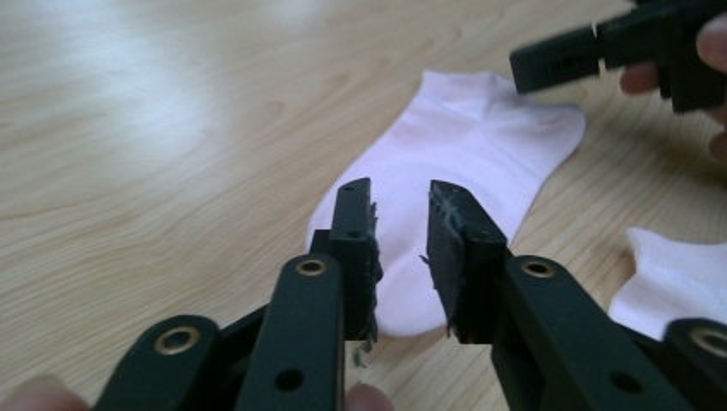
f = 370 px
the point at x=220, y=134 depth from viewpoint ... 18.8 centimeters
estimated depth of the point at x=19, y=257 ... 13.6 centimeters
nearest pick (the point at x=180, y=83, the point at x=544, y=249) ... the point at x=544, y=249
measured depth of the point at x=162, y=307 ... 13.0 centimeters
depth of the point at x=114, y=151 ... 17.3 centimeters
